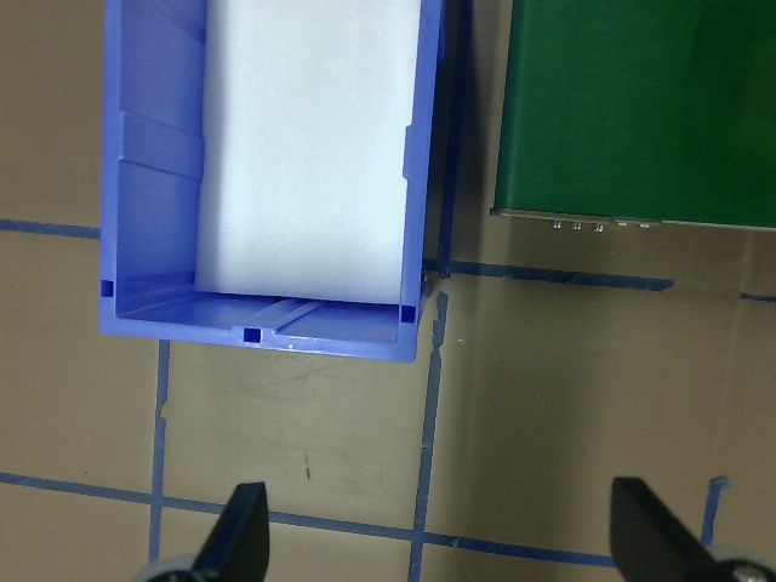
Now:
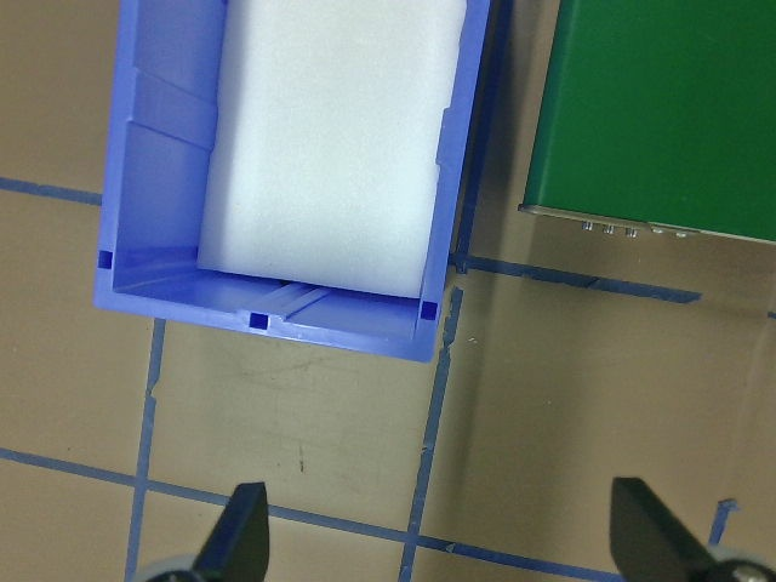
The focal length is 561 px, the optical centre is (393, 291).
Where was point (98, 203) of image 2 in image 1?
[98, 236]
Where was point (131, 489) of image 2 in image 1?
[148, 507]
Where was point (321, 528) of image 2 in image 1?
[331, 531]
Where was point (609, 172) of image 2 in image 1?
[571, 172]
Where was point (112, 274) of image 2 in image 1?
[114, 302]
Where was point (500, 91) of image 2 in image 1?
[467, 103]
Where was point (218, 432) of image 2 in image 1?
[226, 446]
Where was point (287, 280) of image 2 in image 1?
[280, 296]
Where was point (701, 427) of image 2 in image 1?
[686, 408]
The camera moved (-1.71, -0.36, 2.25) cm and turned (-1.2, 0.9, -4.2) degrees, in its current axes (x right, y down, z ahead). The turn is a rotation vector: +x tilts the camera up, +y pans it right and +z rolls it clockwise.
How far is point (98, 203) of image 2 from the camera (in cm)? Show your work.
In image 1: (98, 236)
Lens distortion: small
With the camera's turn undone = (98, 236) rotated by (1.2, -0.9, 4.2) degrees = (91, 202)
Disparity in x = 91 − 98 = -7 px, too small to triangulate
Estimated depth ≈ 47.0 cm
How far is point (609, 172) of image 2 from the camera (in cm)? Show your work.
In image 1: (571, 172)
Lens distortion: small
With the camera's turn undone = (571, 172) rotated by (1.2, -0.9, 4.2) degrees = (571, 173)
Disparity in x = 571 − 609 = -38 px
Pixels from centre = 571 − 393 = 178 px
Depth = (focal length × move right − pixels from centre × move ahead) ÷ disparity = (561 × (-1.71) − 178 × 2.25) ÷ (-38) = (-959.31 − 400.5) ÷ (-38) = -1359.81 ÷ (-38) = 35.8 cm
